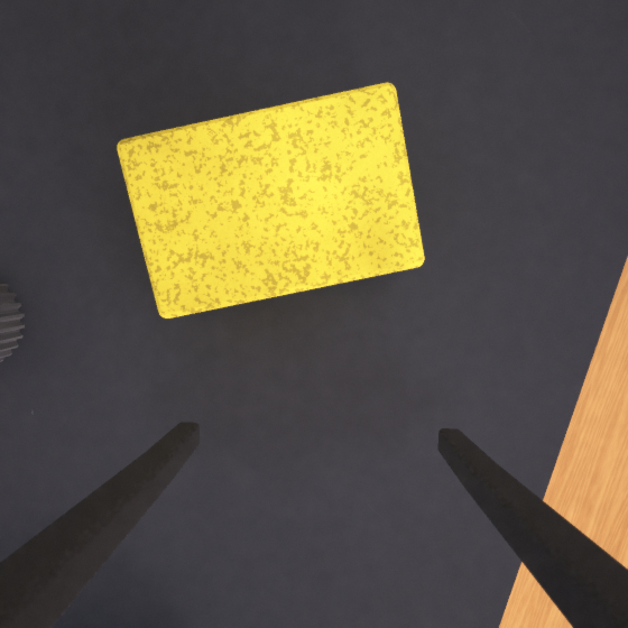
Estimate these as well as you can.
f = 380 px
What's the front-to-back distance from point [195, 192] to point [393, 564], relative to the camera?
~6.2cm
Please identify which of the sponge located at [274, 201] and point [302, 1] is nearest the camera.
the sponge located at [274, 201]
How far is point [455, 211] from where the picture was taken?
~17.6cm
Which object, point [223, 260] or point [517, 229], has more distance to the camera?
point [517, 229]
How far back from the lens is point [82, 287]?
~17.9cm
